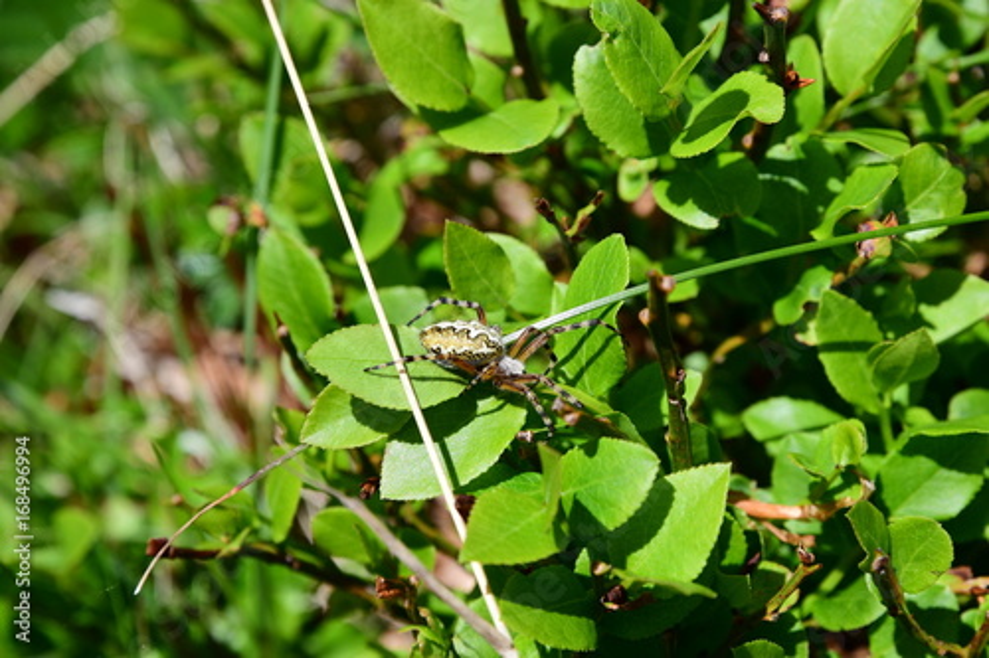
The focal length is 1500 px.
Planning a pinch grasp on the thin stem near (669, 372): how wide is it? about 3 mm
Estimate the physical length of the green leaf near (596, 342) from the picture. about 24 mm
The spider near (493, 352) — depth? about 234 mm
